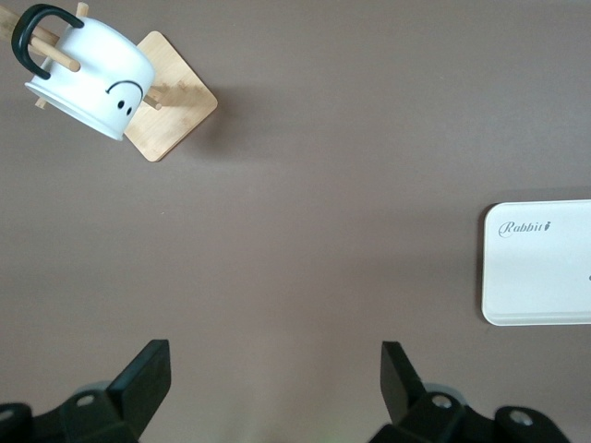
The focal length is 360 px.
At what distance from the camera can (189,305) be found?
0.66 m

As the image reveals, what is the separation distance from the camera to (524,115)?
594 mm

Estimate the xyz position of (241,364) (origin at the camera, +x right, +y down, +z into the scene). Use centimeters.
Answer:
(-10.8, 26.2, 67.4)

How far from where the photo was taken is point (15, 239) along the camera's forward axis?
0.66 m

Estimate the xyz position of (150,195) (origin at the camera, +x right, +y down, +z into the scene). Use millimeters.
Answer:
(-264, -54, 640)

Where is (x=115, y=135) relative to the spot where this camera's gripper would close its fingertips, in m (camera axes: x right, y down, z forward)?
(-0.180, -0.156, 0.207)

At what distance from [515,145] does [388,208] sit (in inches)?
9.35

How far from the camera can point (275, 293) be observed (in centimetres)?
65.3

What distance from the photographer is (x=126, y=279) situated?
66.2 centimetres

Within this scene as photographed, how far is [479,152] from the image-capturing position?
60.5cm

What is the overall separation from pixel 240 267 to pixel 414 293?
0.32 meters

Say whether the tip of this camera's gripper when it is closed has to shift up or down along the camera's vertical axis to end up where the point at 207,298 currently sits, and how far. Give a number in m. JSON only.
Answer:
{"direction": "down", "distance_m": 0.073}

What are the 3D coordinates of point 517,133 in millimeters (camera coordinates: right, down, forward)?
(370, -155, 599)

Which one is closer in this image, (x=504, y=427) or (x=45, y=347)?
(x=504, y=427)

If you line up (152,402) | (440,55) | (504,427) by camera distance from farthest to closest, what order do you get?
(440,55) > (152,402) > (504,427)

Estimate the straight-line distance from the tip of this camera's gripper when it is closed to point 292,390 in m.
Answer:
0.57

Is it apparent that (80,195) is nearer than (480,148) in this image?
No

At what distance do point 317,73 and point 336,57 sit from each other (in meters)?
0.04

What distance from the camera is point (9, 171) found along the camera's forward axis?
2.117ft

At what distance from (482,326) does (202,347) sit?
517 mm

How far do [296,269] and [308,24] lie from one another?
0.42 meters

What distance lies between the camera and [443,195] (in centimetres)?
61.7

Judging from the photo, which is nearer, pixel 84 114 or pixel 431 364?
pixel 84 114

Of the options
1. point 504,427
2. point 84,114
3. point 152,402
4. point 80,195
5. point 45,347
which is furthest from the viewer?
point 45,347

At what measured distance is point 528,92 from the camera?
58.9 centimetres

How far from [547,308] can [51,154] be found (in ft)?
3.06

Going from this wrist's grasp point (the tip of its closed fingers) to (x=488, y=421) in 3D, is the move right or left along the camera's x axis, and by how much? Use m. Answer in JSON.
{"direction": "right", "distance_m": 0.065}
